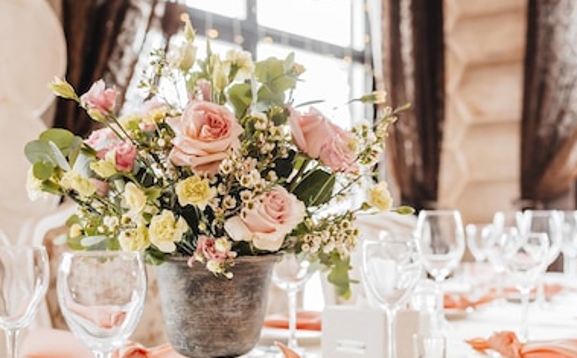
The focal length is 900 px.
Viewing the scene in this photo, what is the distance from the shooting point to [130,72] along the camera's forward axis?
3.46 m

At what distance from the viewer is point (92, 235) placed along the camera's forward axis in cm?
133

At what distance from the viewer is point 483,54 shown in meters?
5.59

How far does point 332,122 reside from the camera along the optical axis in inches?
48.0

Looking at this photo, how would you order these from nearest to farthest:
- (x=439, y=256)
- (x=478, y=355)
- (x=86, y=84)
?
1. (x=478, y=355)
2. (x=439, y=256)
3. (x=86, y=84)

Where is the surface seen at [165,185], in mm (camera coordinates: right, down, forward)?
(-159, 8, 1184)

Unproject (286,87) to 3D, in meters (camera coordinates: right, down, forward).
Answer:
(0.00, -0.12, 1.23)

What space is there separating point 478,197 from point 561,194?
563mm

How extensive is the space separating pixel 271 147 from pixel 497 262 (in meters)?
0.98

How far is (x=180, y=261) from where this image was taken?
1219 mm

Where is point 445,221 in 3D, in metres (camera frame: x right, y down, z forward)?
(0.30, 0.08, 1.70)

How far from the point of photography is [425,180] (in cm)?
534

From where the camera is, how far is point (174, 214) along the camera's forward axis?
1195 millimetres

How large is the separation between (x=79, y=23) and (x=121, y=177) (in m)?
2.31

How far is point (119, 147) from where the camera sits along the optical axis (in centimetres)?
118

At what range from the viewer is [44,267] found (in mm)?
1157

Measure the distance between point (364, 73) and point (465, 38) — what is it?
84cm

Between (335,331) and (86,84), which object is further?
(86,84)

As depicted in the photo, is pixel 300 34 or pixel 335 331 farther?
pixel 300 34

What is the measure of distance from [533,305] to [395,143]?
9.80 feet

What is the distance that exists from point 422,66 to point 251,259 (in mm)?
4335

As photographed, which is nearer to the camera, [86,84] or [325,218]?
[325,218]

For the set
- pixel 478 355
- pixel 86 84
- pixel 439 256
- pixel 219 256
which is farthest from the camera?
pixel 86 84
